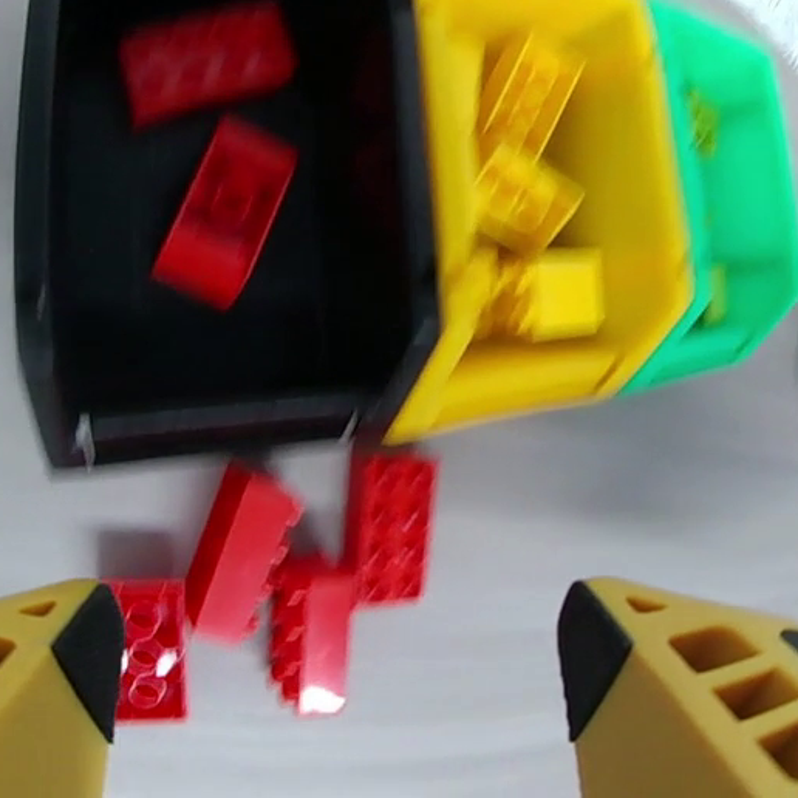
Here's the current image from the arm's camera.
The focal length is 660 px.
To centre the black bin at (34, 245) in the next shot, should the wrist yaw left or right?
Left

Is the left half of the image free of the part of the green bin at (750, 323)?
Yes

